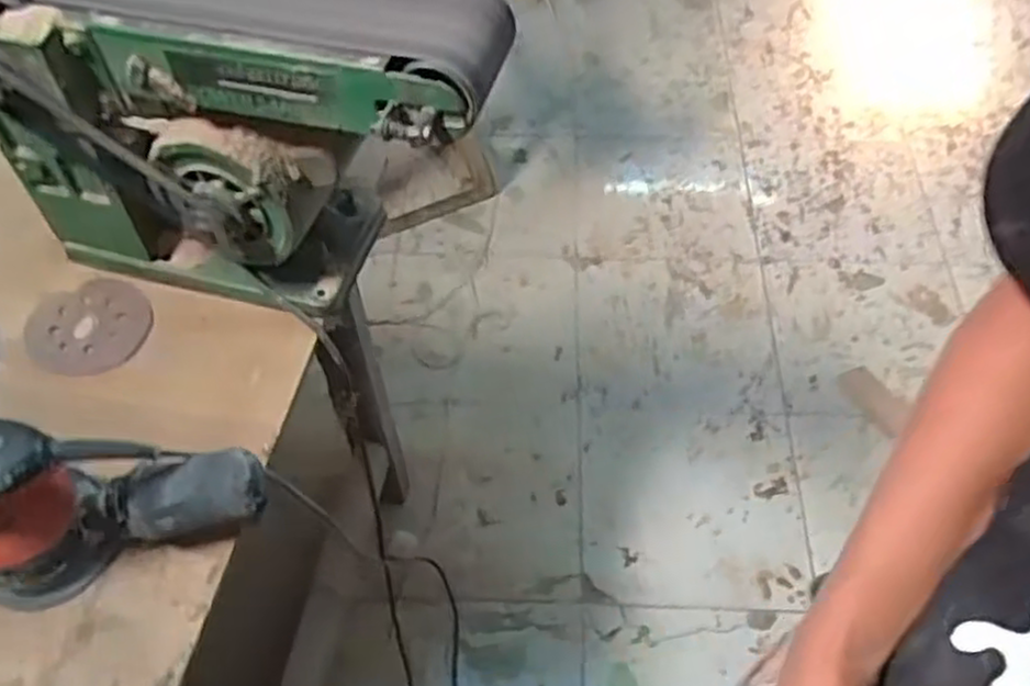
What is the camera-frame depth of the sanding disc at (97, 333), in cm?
78.7
